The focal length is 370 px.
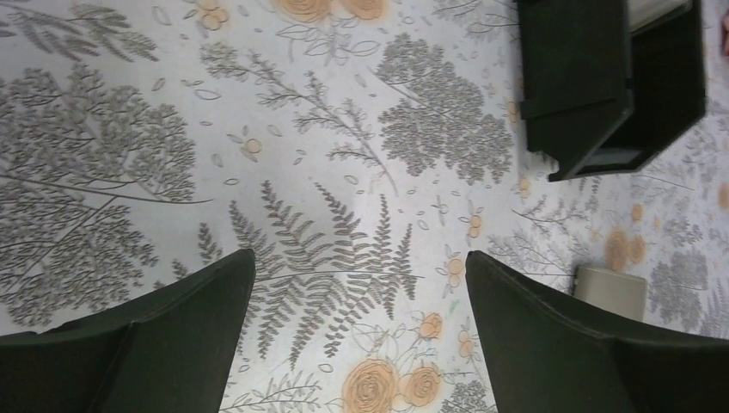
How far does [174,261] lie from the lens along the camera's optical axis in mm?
171

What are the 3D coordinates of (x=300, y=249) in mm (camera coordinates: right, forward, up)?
(-36, 202, -21)

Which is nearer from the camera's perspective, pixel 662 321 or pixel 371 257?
pixel 371 257

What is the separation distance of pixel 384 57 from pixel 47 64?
16.5cm

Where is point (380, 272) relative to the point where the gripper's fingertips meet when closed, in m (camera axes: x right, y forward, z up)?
(0.011, 0.077, -0.019)

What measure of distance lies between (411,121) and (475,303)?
135 millimetres

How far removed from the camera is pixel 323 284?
208 mm

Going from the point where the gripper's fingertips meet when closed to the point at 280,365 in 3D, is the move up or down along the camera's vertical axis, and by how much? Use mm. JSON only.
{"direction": "down", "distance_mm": 64}

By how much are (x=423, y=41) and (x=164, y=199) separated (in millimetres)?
183

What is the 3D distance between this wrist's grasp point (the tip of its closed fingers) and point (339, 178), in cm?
7.5

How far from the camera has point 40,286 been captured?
0.148 metres

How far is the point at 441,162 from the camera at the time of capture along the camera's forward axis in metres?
0.250

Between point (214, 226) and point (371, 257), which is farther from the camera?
point (371, 257)

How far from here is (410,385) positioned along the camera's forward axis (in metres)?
0.239

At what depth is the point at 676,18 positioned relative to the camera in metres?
0.277

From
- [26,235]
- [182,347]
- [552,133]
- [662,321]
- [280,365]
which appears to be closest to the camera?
[182,347]

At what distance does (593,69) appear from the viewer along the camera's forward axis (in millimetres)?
236

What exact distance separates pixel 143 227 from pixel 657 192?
0.484m

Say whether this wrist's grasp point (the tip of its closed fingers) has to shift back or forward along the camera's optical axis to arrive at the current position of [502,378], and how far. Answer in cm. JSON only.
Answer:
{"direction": "back", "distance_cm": 3.8}

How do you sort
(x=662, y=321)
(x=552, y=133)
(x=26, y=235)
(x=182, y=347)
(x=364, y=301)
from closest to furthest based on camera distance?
(x=182, y=347), (x=26, y=235), (x=364, y=301), (x=552, y=133), (x=662, y=321)

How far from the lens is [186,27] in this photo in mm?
173

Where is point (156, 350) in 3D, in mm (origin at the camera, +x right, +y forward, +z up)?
(-46, 80, -30)

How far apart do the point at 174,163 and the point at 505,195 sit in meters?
0.225

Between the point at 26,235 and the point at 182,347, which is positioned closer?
the point at 182,347

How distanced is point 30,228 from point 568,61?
0.311 m

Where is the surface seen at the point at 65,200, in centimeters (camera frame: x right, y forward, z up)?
(-12.4, 15.1, 0.4)

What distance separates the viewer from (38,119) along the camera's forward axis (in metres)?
0.147
